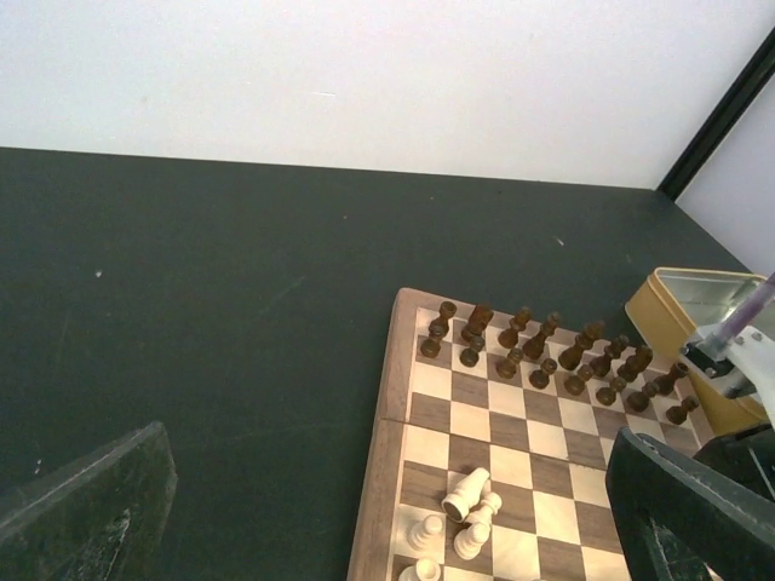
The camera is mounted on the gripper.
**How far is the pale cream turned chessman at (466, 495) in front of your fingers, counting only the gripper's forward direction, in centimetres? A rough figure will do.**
14cm

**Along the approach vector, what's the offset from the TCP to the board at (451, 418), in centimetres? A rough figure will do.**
20cm

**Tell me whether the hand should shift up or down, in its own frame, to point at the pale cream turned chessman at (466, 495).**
Down

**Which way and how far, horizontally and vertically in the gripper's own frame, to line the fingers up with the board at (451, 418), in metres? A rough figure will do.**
Right: 0.04m, down: 0.16m

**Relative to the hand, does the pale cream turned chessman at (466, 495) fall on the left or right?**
Right

